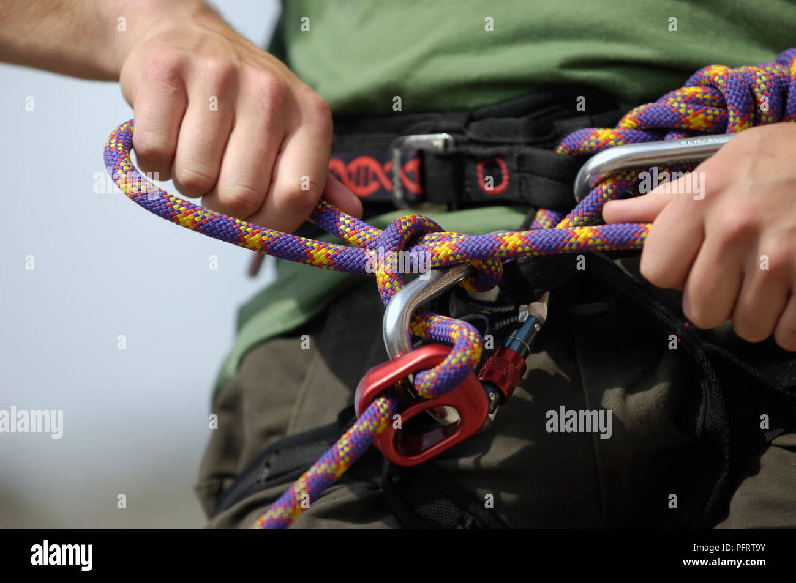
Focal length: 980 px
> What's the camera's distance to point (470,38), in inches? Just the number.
20.7
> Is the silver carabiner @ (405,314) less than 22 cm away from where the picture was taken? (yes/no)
no
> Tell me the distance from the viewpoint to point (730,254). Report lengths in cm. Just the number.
40.3
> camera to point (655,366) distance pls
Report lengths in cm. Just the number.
47.4
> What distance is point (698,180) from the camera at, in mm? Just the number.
408
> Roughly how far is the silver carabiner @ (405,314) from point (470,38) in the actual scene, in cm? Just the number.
19.0
